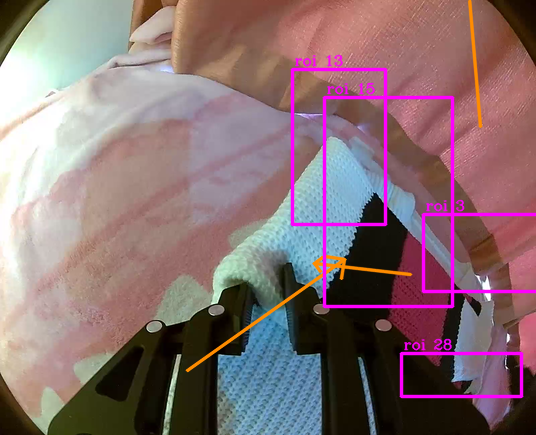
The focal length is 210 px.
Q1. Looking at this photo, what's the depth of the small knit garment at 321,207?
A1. 14.0 cm

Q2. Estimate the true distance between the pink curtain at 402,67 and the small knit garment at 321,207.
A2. 20.9 cm

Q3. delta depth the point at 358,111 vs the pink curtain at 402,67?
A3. 7.7 cm

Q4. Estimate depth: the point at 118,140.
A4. 14.7 cm

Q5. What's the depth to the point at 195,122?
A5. 18.6 cm

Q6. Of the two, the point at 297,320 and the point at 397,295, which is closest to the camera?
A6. the point at 297,320

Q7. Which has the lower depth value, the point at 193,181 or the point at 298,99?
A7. the point at 193,181

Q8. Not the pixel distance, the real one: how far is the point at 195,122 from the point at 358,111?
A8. 20.4 cm

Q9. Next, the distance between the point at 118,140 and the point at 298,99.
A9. 22.0 cm

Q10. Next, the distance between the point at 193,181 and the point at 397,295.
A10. 19.6 cm

